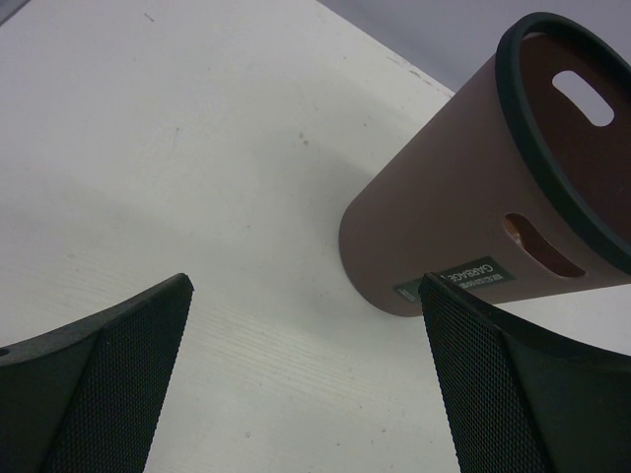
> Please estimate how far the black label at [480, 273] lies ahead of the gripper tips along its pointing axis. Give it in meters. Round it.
approx. 0.08 meters
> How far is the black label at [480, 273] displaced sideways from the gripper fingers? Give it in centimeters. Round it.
right 12 centimeters
